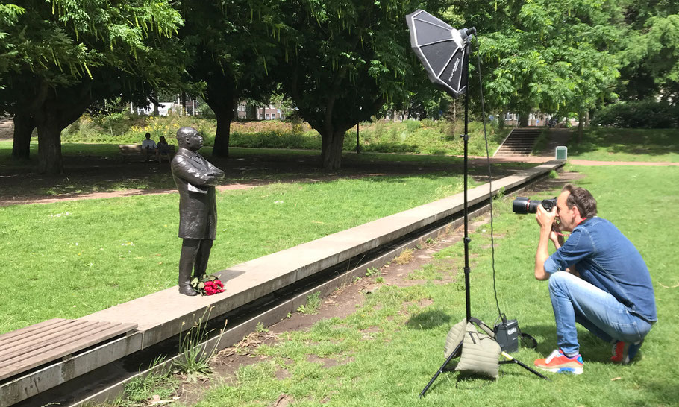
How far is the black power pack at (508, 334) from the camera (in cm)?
447.3
